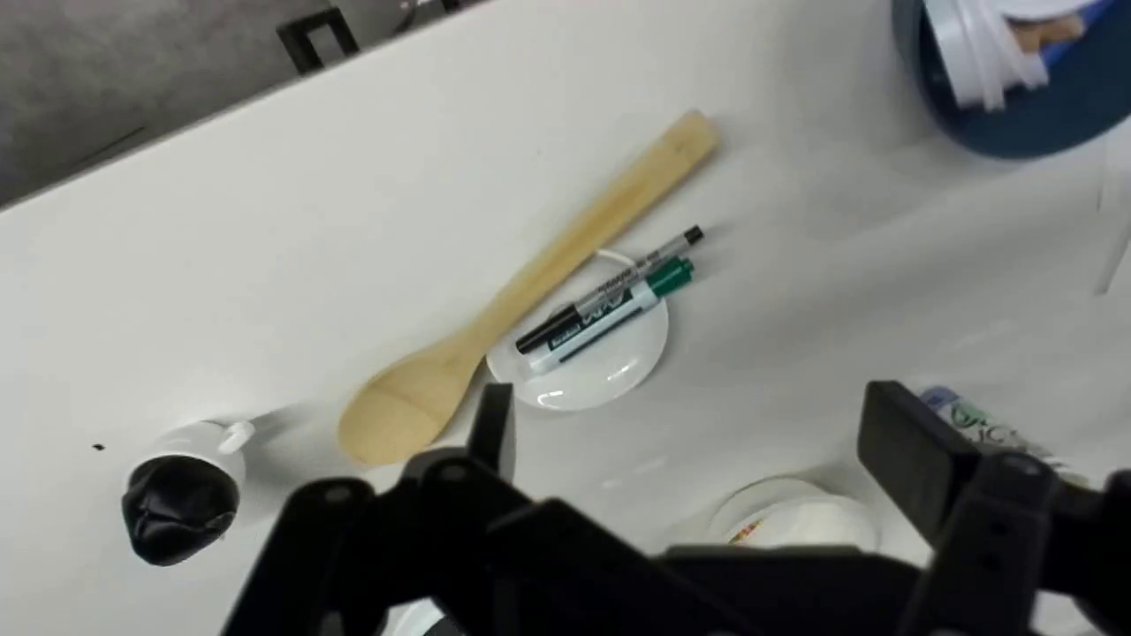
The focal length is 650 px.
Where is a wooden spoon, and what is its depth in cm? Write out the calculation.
Location: (402, 407)
Endpoints: (355, 457), (699, 113)
Size in the image = sqrt((699 - 355)**2 + (457 - 113)**2) = 486 px
Physical size ~ 29.5 cm
Distance from the camera = focal length * physical size / size in the image = 650 * 29.5 / 486 = 39.5 cm
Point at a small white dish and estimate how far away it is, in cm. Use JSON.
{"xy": [611, 367], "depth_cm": 44.2}
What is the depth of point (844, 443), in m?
0.527
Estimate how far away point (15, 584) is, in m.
0.471
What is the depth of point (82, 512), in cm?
44.8
